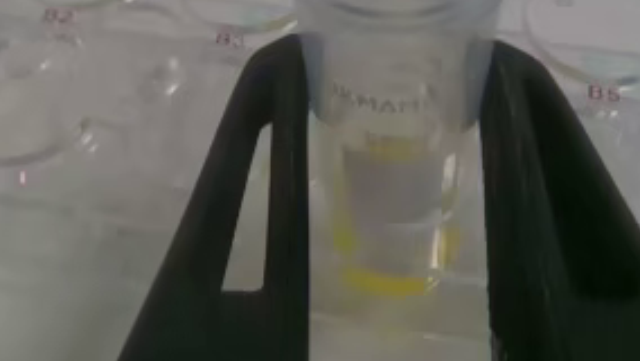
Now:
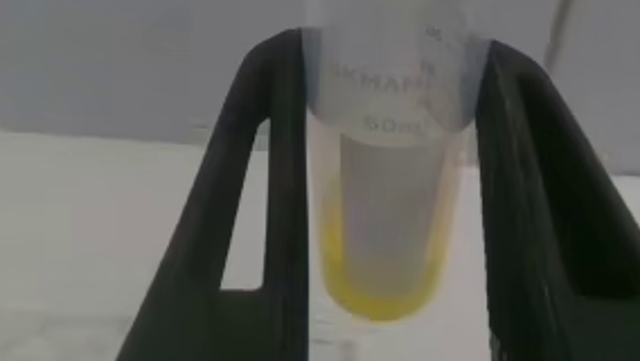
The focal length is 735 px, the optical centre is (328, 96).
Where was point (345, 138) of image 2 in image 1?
moved
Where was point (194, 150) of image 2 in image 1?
out of view
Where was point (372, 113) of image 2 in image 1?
moved
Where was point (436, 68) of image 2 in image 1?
moved
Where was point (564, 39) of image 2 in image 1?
out of view
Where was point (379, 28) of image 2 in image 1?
moved
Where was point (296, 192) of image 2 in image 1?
on the gripper
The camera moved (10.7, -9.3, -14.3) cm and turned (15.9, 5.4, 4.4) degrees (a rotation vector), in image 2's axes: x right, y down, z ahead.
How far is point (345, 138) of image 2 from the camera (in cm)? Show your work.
In image 1: it moved, so can't triangulate
Estimated depth ≈ 12.3 cm
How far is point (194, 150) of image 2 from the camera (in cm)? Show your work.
In image 1: out of view, so can't triangulate
Estimated depth ≈ 49.7 cm
